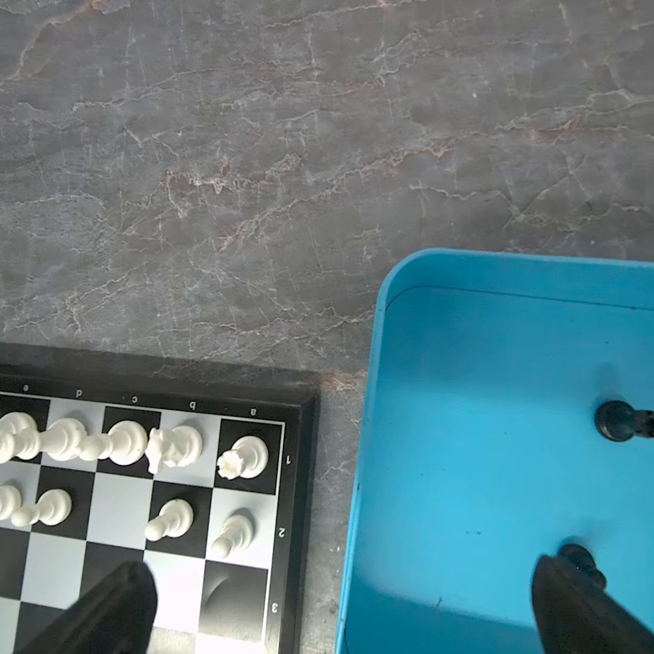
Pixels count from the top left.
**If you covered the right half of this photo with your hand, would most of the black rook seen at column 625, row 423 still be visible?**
no

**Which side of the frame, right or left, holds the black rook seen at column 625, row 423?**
right

